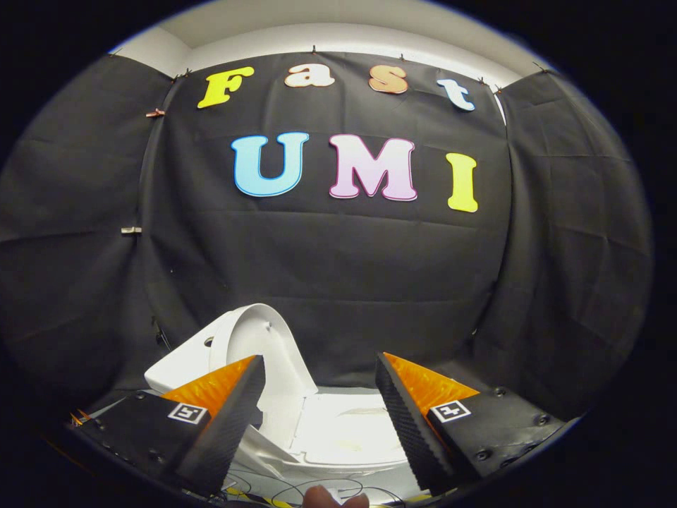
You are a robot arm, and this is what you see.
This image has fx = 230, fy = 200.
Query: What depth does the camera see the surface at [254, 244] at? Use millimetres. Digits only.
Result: 915
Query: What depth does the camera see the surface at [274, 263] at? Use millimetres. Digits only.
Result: 935
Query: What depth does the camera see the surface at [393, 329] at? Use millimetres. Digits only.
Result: 1011
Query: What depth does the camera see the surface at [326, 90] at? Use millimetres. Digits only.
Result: 834
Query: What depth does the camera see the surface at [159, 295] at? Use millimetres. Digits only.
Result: 906
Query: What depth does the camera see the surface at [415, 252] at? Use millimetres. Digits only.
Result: 945
